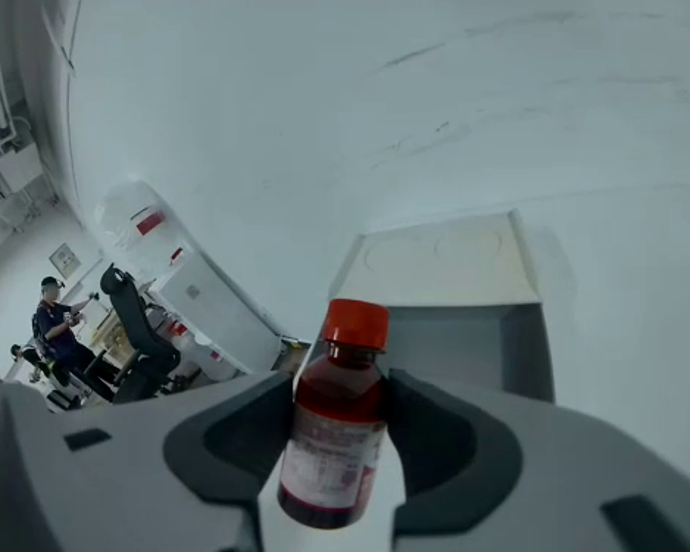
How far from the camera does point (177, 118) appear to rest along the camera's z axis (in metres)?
0.47

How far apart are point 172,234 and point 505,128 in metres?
1.21

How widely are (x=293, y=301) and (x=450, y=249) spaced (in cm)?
77.4

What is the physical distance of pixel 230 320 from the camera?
1.05 meters

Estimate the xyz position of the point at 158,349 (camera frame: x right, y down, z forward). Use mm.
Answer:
(-1105, 449, 1061)

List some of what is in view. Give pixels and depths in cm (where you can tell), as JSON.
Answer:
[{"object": "box", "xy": [458, 321], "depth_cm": 24.8}, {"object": "small bottle", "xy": [337, 427], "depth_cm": 8.1}, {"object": "seated person", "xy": [55, 321]}]

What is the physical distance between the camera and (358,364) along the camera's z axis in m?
0.10

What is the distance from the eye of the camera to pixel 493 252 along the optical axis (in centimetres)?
21.9

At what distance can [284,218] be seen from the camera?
0.61 metres

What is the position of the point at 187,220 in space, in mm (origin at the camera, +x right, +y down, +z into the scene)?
(-661, -230, 800)

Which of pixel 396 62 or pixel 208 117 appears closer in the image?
pixel 396 62

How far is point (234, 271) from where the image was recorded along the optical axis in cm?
94.3

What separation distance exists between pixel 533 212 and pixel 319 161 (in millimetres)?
446

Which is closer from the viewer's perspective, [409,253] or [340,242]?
[409,253]

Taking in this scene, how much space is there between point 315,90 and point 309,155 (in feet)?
0.45

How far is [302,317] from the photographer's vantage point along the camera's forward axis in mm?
1007

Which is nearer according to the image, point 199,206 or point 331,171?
point 331,171

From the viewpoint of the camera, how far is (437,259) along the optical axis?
0.25m
